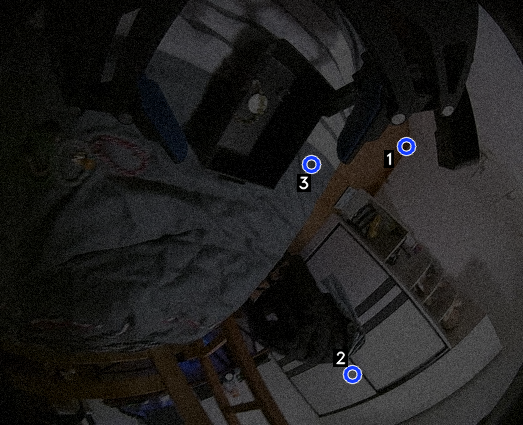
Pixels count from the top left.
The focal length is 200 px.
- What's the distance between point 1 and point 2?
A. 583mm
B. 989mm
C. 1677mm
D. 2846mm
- D.
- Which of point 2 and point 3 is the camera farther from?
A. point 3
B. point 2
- B.
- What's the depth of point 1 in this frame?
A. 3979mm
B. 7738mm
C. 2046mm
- C.
